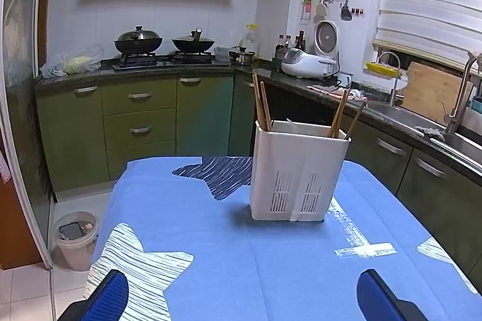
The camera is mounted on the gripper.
Out of the white utensil holder @ [295, 167] and the blue star-patterned cloth @ [222, 174], the one further from the camera is the blue star-patterned cloth.
The span of the white utensil holder @ [295, 167] from edge to edge is 14.2 centimeters.
Measured from the camera, the rice cooker is 152.5 centimeters away.
